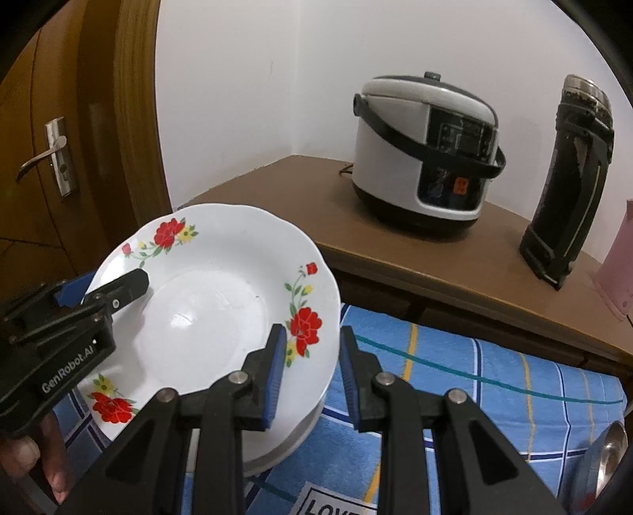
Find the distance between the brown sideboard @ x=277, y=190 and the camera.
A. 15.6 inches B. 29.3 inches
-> A. 15.6 inches
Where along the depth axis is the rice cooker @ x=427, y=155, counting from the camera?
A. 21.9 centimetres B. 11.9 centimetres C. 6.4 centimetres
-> A. 21.9 centimetres
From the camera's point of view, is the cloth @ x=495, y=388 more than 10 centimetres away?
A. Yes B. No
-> A. Yes
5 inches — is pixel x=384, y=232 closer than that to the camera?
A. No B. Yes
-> A. No
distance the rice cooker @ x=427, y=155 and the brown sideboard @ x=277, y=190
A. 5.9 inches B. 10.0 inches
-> B. 10.0 inches
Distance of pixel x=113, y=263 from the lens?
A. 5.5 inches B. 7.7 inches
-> A. 5.5 inches
